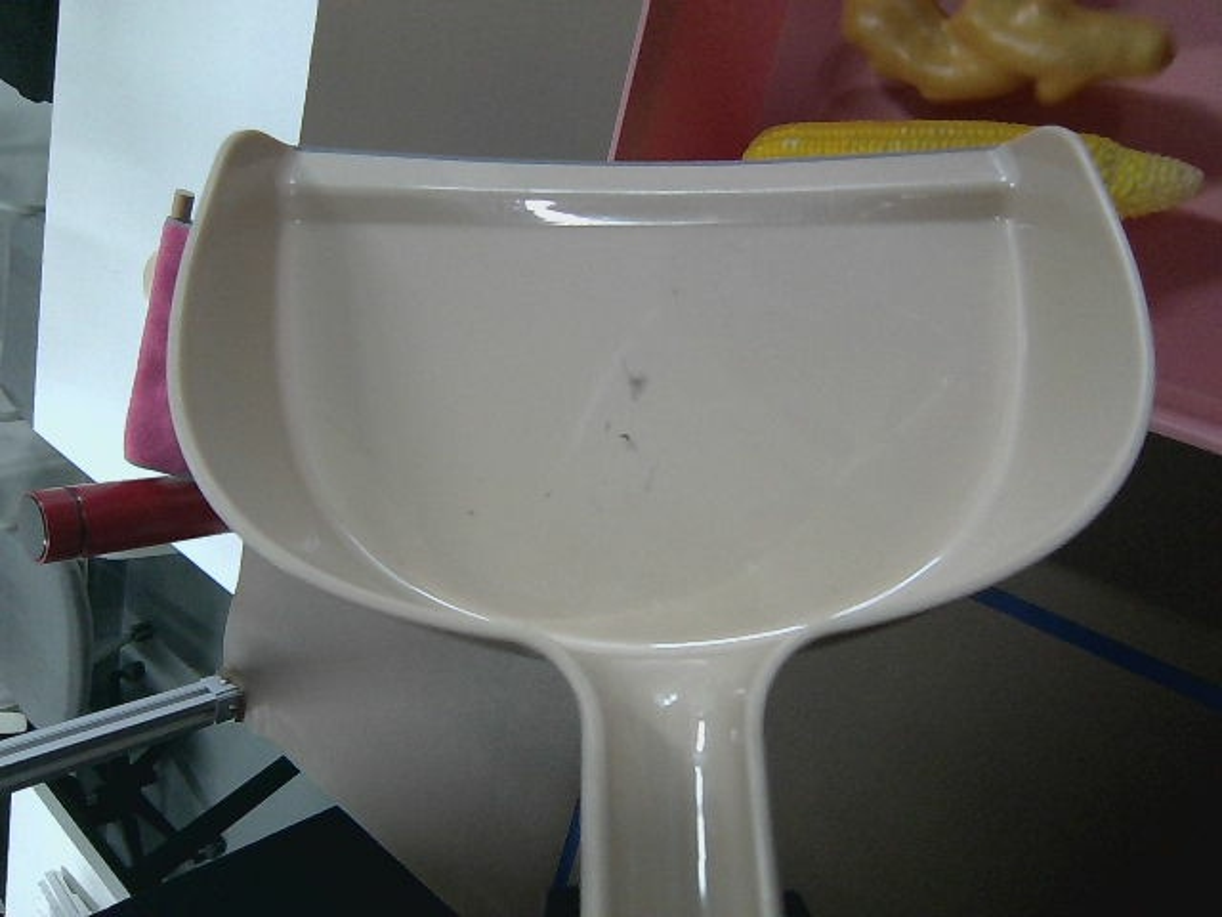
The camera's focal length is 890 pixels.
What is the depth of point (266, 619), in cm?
77.2
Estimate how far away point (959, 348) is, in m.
0.237
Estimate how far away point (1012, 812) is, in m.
0.416
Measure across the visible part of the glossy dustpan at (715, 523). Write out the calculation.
Actual span ≈ 17.6 cm
Opposite edges: (230, 525), (1087, 523)
Apparent span = √((1087 − 230)² + (525 − 523)²) = 857 px
